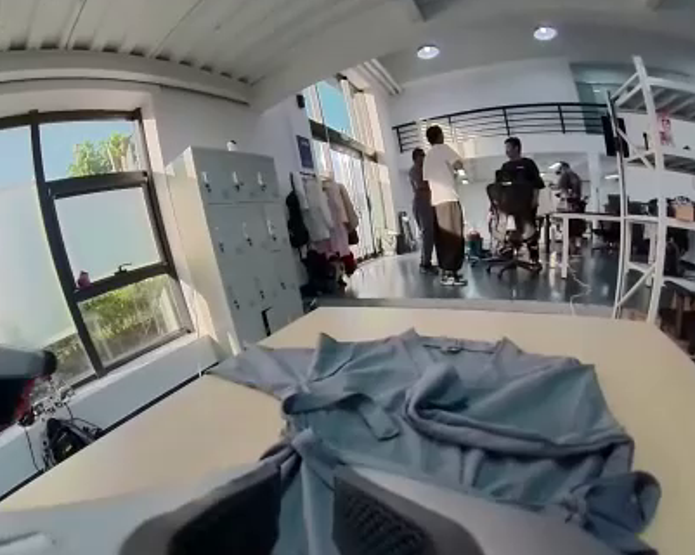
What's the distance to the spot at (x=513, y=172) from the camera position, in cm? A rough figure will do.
Roughly 290 centimetres.
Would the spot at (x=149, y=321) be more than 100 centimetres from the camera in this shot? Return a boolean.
True
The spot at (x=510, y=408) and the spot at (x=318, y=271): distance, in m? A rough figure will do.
3.08 metres or so.
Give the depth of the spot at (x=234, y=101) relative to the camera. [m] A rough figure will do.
About 2.56 metres from the camera.
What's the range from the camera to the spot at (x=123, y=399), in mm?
Roughly 1346 millimetres from the viewpoint.
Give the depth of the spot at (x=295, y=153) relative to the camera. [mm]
About 3442 millimetres from the camera.
